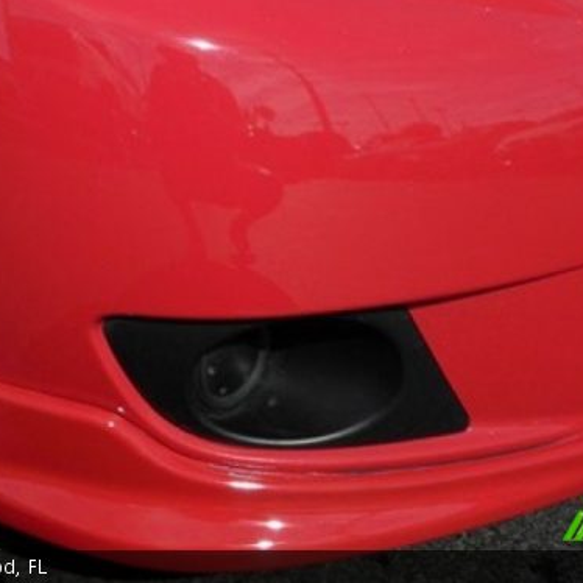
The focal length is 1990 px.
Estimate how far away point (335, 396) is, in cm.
170.1
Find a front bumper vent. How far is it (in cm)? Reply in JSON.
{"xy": [290, 379], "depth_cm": 169.9}
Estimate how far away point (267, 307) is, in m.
1.610
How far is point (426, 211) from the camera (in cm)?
160.0
